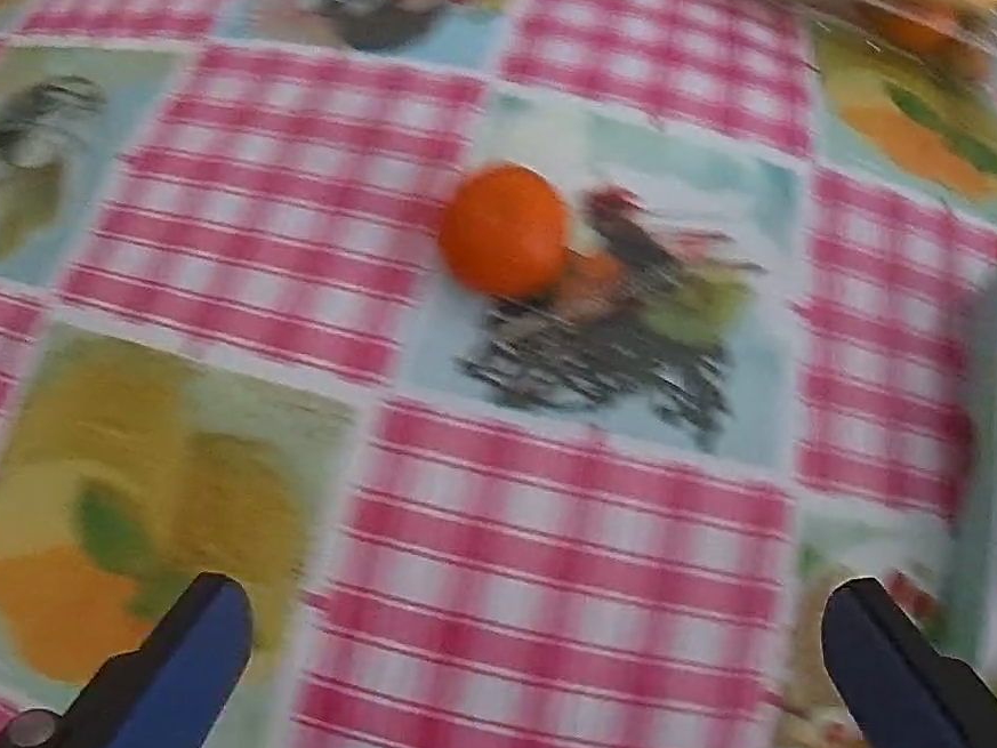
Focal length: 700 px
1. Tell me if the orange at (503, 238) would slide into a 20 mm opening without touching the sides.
No.
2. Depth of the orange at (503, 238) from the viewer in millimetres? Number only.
188
